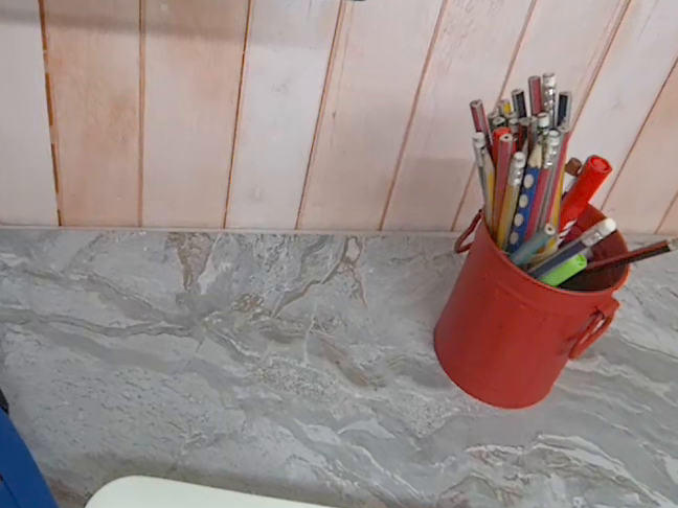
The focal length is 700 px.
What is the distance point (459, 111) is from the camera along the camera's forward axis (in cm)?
56.5

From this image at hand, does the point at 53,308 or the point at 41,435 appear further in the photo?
the point at 53,308

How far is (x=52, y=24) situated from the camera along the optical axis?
455mm

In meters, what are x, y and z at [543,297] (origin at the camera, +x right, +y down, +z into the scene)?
(0.118, 0.024, 0.427)

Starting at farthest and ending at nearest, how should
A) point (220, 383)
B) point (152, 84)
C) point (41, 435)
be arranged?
point (152, 84) > point (220, 383) > point (41, 435)

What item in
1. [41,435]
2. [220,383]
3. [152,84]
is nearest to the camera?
[41,435]

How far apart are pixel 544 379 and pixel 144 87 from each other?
33.7cm

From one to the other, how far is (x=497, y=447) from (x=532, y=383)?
46 millimetres

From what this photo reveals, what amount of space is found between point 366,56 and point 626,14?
197mm

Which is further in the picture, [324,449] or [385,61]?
[385,61]

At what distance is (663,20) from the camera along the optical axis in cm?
54.9

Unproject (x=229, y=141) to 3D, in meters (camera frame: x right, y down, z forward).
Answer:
(-0.087, -0.082, 0.539)

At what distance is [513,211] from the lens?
0.419m

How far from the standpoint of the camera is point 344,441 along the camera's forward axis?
0.453 meters

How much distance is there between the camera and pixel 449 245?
0.600 metres

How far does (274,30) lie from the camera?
0.491 metres

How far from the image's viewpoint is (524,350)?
1.512 feet

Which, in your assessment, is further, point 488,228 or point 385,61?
point 385,61

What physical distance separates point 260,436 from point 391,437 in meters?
0.086

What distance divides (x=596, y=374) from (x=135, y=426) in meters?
0.331

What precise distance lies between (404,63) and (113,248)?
25.6 cm

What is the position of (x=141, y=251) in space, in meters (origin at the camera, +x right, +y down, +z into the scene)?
(-0.153, -0.002, 0.528)

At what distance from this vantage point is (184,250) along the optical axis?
53.6 cm
